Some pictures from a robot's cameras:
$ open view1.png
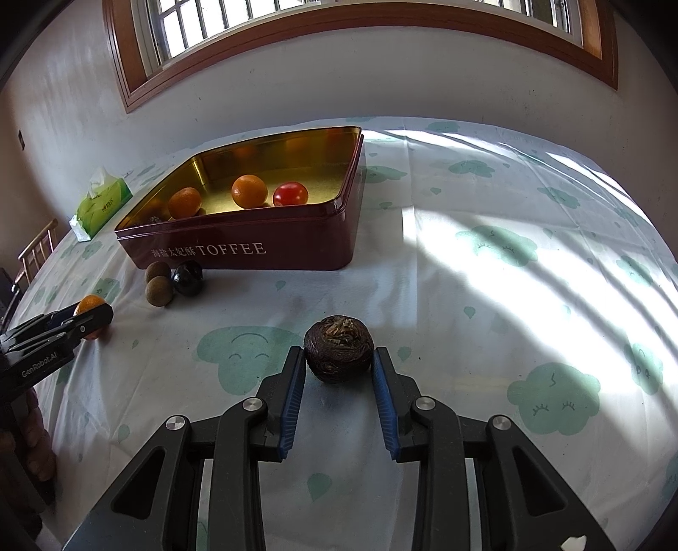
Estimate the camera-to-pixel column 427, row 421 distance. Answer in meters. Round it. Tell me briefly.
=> Roughly 0.07 meters from the viewpoint.
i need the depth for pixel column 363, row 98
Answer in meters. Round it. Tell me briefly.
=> It's roughly 0.49 meters from the lens.
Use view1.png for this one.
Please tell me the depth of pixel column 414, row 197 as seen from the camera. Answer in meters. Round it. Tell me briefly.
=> Estimated at 0.22 meters.
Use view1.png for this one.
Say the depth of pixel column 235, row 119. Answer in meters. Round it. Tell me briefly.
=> The depth is 0.59 meters.
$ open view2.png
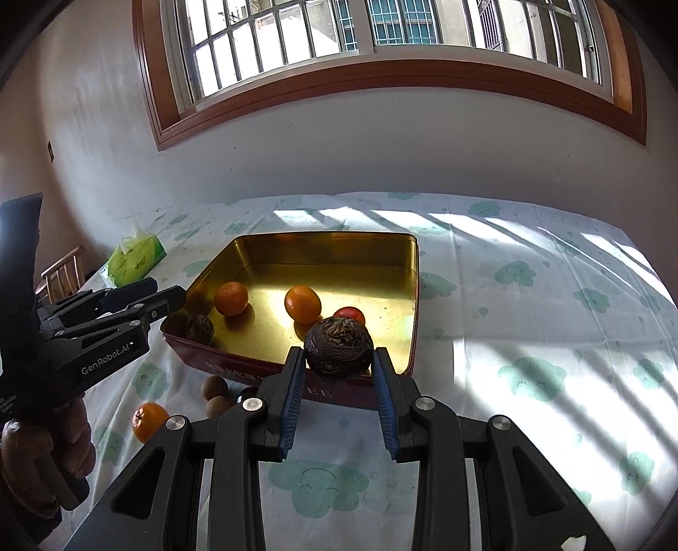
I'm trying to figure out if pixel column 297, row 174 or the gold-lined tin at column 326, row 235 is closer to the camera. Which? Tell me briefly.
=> The gold-lined tin at column 326, row 235 sits closer.
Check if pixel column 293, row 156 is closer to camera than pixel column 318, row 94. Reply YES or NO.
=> NO.
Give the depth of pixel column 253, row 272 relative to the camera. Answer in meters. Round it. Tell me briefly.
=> Approximately 0.35 meters.
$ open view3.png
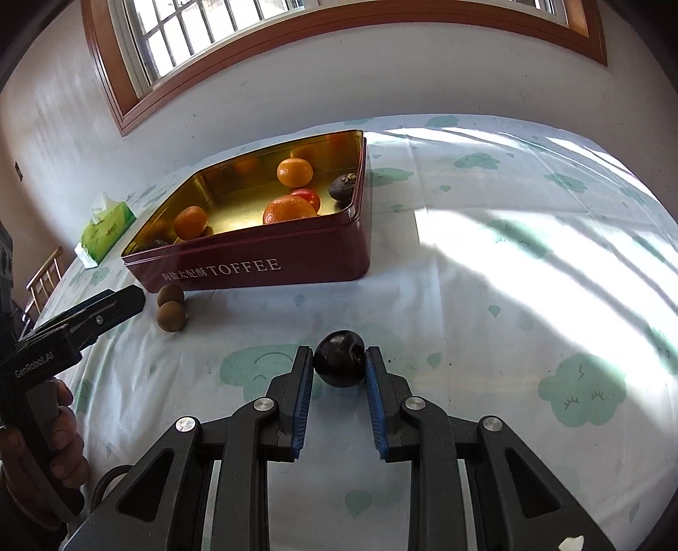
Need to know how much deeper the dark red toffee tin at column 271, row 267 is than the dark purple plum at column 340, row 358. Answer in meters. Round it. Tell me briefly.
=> 0.06 meters.
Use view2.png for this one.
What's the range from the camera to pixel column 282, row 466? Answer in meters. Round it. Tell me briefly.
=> The depth is 0.15 meters.
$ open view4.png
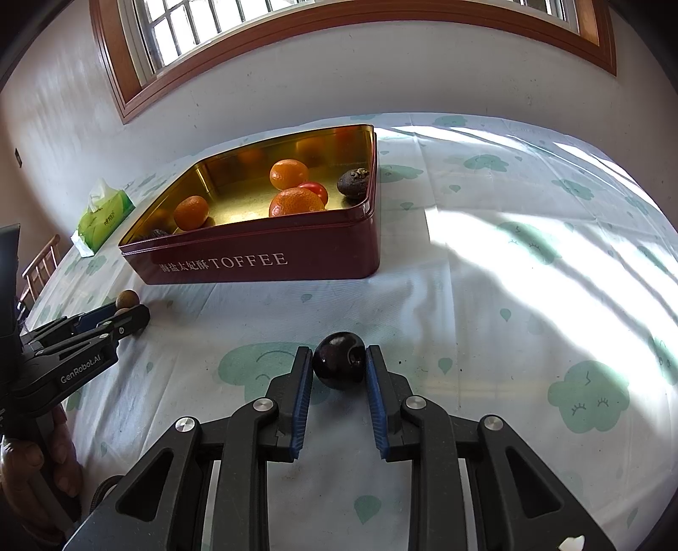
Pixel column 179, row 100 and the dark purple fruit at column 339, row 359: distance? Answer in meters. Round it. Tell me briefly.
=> That's roughly 0.86 meters.
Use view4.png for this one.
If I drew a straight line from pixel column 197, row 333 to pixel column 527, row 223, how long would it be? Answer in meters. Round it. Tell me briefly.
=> The distance is about 0.27 meters.
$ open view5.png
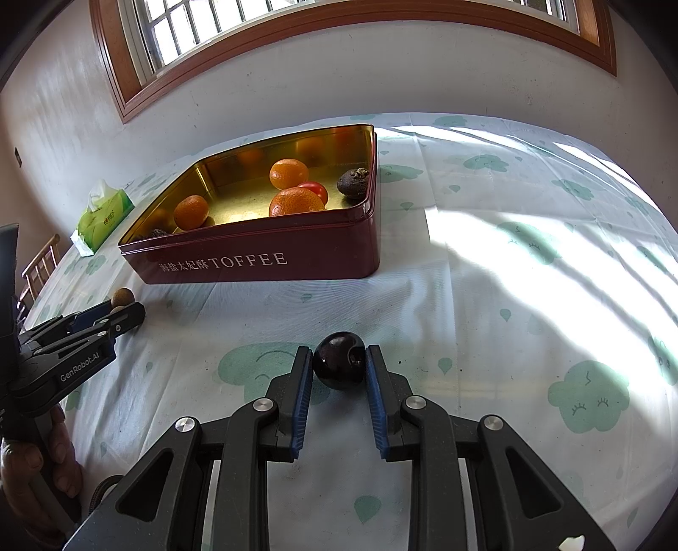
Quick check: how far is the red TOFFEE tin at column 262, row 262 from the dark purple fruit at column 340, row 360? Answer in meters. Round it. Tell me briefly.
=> That's roughly 0.09 meters.
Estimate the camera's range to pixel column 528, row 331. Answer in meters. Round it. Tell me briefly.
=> 0.12 meters, roughly.
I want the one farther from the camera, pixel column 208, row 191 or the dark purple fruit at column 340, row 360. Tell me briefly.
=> Pixel column 208, row 191, I'd say.
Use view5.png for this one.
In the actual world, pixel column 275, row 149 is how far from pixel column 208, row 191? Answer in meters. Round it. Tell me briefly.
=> Approximately 0.12 meters.
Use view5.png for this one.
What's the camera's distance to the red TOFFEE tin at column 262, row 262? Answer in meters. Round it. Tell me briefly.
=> 0.16 meters, roughly.
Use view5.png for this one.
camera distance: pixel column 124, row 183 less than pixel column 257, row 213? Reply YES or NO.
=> NO.
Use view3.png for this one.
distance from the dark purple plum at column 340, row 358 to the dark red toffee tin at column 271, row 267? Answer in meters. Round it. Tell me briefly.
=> It comes to 0.09 meters.
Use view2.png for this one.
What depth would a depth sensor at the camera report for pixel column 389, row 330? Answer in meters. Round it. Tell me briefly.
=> I'd say 0.24 meters.
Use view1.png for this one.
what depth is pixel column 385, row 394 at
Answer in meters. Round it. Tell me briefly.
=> It's about 0.09 meters away.
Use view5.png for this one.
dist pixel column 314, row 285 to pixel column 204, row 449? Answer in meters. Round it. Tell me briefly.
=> It's about 0.12 meters.
